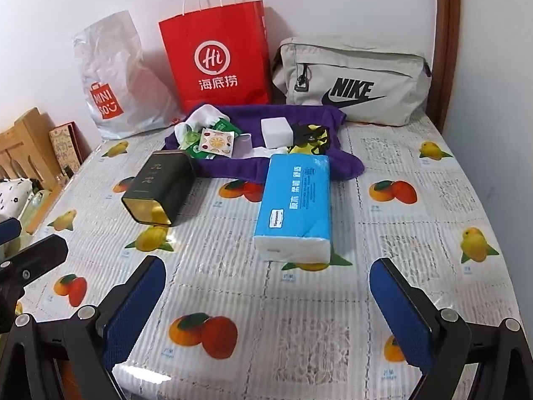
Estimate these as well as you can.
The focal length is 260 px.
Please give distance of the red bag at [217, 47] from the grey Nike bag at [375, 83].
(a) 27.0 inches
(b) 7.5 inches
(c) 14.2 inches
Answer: c
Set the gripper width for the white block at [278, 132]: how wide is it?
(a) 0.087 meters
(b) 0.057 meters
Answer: b
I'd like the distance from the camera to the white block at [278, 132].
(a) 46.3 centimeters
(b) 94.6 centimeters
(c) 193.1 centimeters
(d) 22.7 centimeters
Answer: a
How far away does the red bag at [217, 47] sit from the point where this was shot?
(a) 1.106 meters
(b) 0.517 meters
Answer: b
